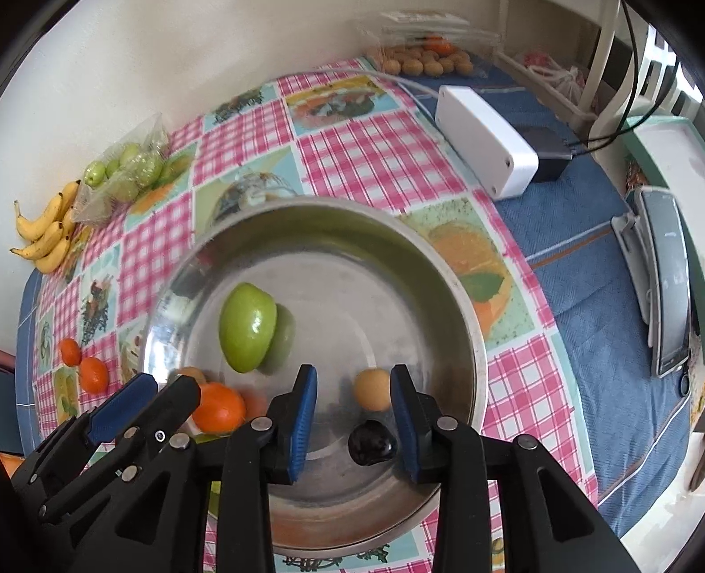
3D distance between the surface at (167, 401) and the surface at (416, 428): 10.5 centimetres
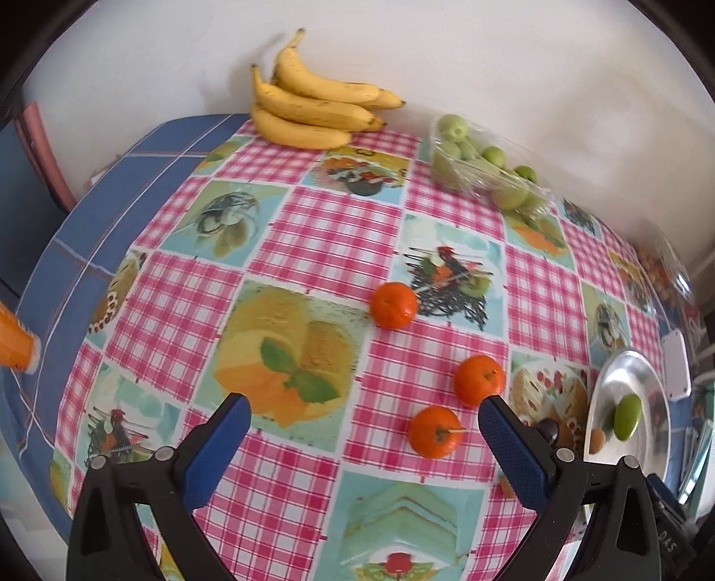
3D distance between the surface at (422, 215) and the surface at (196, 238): 24.5 centimetres
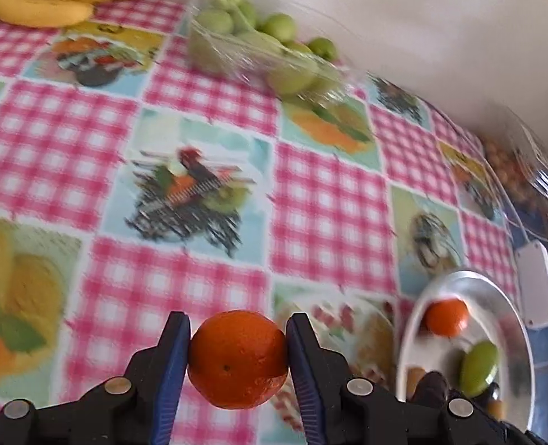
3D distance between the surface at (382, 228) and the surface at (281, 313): 13.7 centimetres
